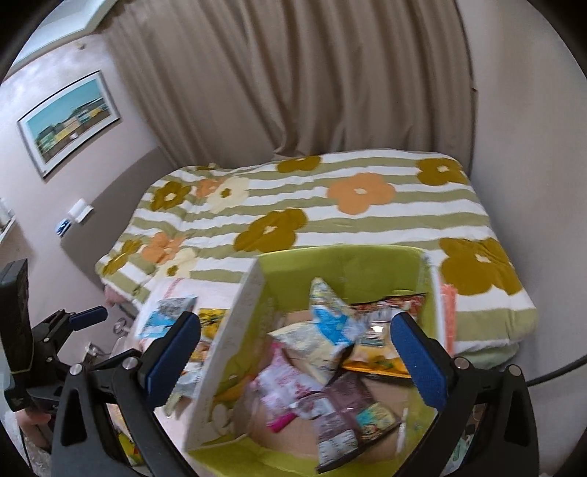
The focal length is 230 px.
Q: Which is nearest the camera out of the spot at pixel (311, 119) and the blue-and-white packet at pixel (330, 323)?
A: The blue-and-white packet at pixel (330, 323)
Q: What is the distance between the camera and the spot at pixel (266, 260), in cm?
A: 34.3 cm
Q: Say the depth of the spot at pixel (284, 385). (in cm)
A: 26.8 cm
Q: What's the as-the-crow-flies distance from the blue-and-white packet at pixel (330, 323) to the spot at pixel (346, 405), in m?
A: 0.111 m
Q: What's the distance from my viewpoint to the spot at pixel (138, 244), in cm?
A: 100.7 cm
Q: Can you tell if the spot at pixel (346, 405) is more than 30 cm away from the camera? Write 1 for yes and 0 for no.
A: 0
